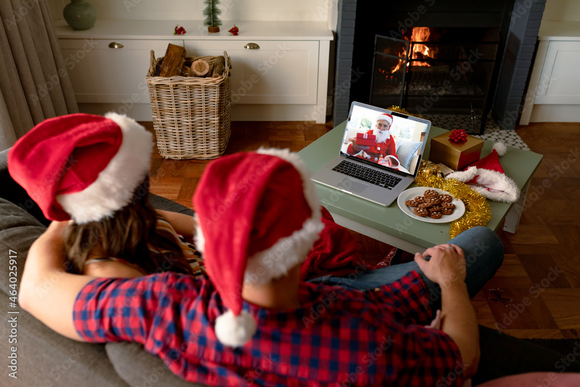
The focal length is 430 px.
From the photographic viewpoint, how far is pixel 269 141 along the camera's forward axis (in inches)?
116

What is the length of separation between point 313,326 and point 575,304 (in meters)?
1.50

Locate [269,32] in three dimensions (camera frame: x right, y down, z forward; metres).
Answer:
(-0.14, -1.07, 2.88)

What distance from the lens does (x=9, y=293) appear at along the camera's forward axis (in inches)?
34.8

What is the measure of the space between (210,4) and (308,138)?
1.09 metres

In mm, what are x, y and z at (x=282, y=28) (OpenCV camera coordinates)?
(-54, -1141, 2992)

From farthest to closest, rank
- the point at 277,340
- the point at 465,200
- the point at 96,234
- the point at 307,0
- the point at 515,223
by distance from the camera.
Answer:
the point at 307,0, the point at 515,223, the point at 465,200, the point at 96,234, the point at 277,340

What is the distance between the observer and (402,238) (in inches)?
56.8

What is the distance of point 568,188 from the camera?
2.42m

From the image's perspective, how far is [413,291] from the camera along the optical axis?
3.60ft

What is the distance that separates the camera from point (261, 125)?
317 centimetres

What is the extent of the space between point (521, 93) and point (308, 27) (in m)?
1.50

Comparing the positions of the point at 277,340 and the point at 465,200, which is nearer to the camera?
the point at 277,340

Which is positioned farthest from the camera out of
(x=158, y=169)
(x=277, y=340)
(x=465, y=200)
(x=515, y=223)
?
(x=158, y=169)

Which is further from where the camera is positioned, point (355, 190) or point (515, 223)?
point (515, 223)

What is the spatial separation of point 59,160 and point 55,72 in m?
2.26

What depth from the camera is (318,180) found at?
1681mm

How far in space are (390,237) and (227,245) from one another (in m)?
0.99

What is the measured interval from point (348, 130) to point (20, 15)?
6.25 ft

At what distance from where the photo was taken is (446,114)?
10.2 ft

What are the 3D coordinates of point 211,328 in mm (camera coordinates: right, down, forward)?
(-126, 217, 701)

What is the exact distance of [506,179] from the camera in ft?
5.23

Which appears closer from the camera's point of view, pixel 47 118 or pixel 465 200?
pixel 465 200
